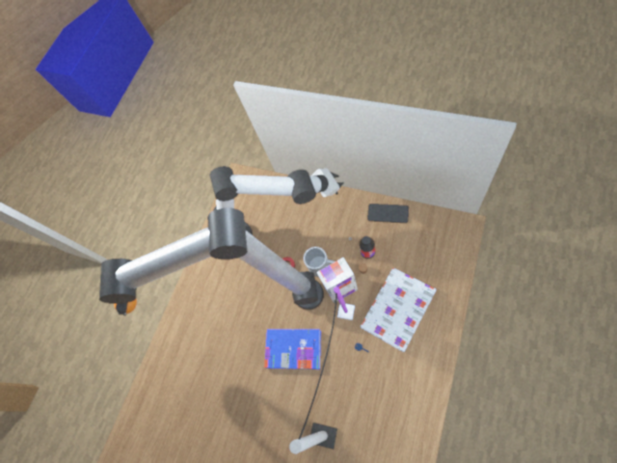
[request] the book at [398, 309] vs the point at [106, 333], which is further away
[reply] Farther: the point at [106, 333]
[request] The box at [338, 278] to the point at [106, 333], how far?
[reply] 1.74 metres
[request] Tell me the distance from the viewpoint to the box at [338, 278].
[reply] 1.30 metres.
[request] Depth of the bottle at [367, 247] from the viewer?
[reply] 1.42 metres.
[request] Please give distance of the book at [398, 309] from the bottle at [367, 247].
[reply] Around 0.23 metres, point to point.
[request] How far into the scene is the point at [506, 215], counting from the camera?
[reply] The camera is 2.26 metres from the point at [506, 215].
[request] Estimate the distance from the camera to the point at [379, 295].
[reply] 1.43 metres, roughly.
